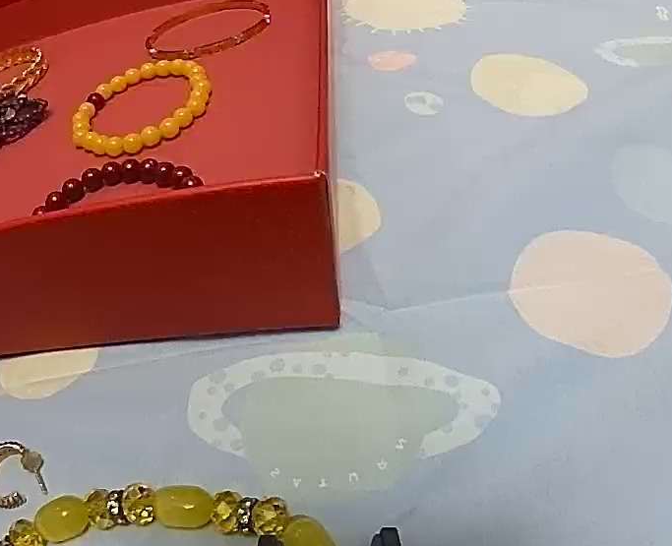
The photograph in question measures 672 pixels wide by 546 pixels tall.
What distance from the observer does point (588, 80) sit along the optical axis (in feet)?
0.75

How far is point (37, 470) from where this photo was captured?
0.14 metres

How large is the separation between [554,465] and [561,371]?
0.084 ft

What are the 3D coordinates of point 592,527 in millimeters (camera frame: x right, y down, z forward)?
(56, 52, 115)

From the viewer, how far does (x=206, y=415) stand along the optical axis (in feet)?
0.47

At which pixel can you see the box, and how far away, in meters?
(50, 275), 0.135 meters

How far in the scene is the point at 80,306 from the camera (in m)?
0.14

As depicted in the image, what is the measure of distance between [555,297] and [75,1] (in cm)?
30.3

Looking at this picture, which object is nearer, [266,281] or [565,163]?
[266,281]

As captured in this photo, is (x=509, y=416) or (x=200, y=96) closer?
(x=509, y=416)

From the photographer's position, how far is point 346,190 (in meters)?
0.19

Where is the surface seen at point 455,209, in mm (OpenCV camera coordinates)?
(35, -20, 181)

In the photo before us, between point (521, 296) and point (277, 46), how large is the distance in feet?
0.54

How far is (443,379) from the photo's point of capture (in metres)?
0.14

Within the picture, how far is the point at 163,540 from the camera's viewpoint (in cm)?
12.2

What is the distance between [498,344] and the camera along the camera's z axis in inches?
5.83

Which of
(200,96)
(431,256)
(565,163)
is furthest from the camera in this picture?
(200,96)

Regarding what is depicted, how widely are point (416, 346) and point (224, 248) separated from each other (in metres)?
0.05
